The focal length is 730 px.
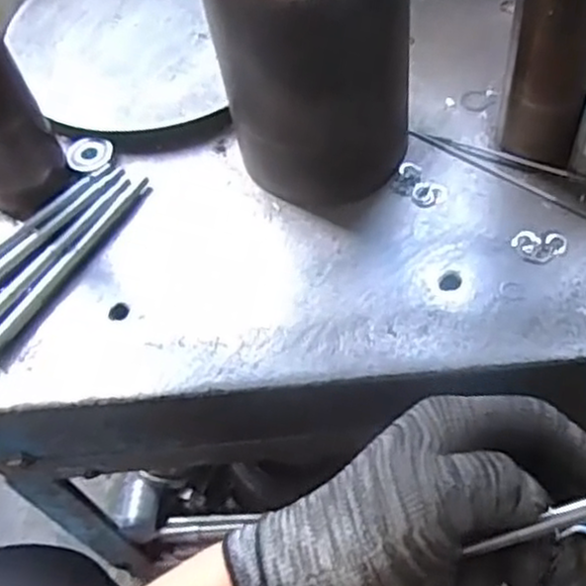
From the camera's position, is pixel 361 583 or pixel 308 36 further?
pixel 308 36

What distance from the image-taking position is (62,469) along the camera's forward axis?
1.879 feet

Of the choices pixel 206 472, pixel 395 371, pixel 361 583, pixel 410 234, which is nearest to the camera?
pixel 361 583

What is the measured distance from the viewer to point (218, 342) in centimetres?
49.5

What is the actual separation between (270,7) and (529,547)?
297mm

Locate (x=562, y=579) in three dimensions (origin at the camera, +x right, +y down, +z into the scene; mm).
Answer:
(253, 266, 701)

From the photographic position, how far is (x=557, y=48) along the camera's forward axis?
0.448 m

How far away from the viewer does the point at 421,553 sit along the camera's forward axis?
11.52 inches

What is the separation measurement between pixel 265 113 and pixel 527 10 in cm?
18.2

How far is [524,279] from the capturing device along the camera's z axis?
48.7 cm

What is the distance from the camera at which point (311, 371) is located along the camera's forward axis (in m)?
0.472

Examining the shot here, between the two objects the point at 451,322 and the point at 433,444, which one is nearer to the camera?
the point at 433,444

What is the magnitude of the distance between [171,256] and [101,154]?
0.114 m

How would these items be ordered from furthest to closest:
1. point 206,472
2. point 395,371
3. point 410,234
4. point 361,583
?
point 206,472
point 410,234
point 395,371
point 361,583

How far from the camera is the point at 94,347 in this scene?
497mm

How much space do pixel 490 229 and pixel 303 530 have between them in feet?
0.907

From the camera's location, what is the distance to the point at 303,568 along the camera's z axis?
308 millimetres

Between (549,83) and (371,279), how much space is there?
18.1cm

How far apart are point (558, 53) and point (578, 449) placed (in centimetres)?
26.2

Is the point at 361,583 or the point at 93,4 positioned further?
the point at 93,4

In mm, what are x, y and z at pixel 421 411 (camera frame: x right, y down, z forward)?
(58, 53, 335)

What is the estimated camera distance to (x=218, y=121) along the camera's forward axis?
1.939 feet

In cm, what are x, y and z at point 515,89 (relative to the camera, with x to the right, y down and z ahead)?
(15.8, -14.4, 49.9)
